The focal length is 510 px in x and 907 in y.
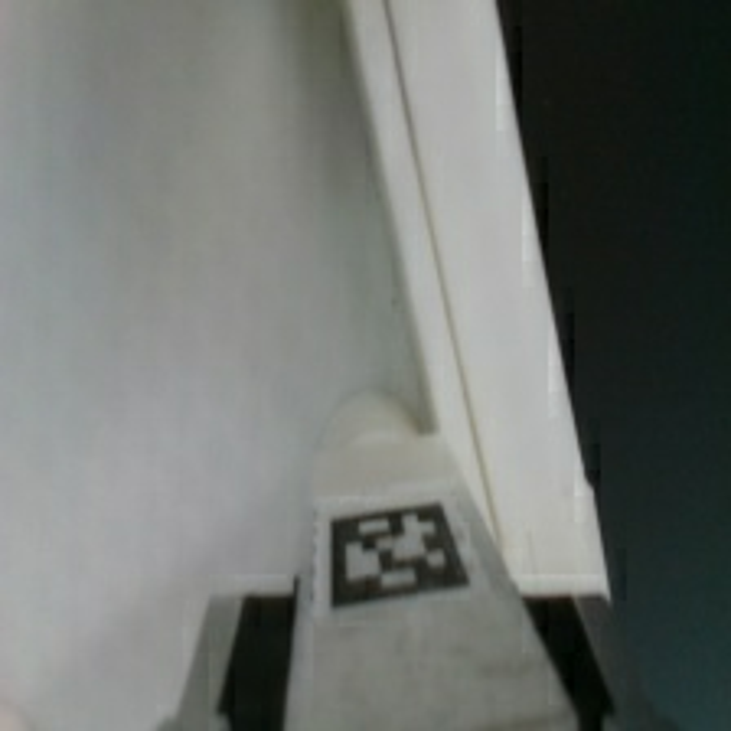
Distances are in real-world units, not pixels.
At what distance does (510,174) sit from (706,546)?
0.325 feet

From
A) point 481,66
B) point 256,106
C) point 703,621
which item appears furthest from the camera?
point 703,621

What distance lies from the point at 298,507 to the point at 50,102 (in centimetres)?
8.4

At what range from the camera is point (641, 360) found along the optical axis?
148 millimetres

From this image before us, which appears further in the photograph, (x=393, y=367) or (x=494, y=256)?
(x=393, y=367)

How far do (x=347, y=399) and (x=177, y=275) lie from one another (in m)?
0.05

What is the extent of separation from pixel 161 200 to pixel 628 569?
0.14 m

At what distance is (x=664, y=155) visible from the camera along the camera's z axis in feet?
0.47

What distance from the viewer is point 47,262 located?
0.426 ft

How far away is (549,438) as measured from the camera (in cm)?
11.9

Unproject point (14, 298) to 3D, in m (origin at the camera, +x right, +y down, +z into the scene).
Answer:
(-0.090, -0.009, 0.130)

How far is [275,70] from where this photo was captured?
13.0 centimetres

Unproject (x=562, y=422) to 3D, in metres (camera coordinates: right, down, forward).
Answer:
(0.044, 0.008, 0.119)

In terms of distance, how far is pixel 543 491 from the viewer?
12.0 centimetres

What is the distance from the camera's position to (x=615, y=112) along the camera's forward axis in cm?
14.0

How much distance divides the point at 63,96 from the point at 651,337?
0.16 metres

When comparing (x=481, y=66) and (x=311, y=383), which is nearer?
(x=481, y=66)

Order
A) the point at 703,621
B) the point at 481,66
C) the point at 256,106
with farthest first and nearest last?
the point at 703,621
the point at 256,106
the point at 481,66

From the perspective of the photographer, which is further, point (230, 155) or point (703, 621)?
point (703, 621)

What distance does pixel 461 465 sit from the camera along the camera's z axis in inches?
4.63

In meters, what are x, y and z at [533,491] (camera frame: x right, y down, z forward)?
(0.038, 0.017, 0.120)

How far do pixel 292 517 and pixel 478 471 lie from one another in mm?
53

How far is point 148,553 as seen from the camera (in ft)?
0.46
